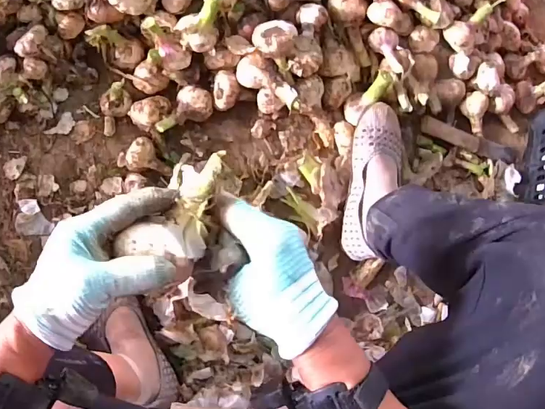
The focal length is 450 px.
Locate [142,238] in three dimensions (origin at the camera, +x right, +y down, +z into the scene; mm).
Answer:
(-86, 23, 289)

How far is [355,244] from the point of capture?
0.623 metres

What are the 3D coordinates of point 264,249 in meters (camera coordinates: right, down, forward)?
(-0.005, 0.029, 0.295)

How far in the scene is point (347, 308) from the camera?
67.0 centimetres

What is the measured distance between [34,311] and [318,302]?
7.28 inches

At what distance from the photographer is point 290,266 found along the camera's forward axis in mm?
290

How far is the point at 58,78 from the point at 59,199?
0.616 ft

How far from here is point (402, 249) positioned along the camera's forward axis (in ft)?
1.659

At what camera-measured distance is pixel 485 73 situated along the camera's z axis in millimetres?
659

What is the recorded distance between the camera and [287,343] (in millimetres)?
292

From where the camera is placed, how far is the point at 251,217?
0.302m

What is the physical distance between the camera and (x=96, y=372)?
439 mm

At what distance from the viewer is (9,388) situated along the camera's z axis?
0.235 metres

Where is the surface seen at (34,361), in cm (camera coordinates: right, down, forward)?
(-15.3, 10.6, 25.2)
